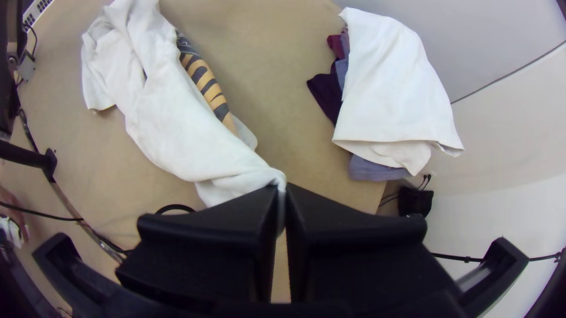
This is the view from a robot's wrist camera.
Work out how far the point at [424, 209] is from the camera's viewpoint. Approximately 50.9 inches.
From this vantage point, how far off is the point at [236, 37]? Approximately 14.1 inches.
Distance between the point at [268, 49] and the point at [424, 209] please Approximately 67.2 inches.
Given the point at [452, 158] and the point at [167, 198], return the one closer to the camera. The point at [167, 198].
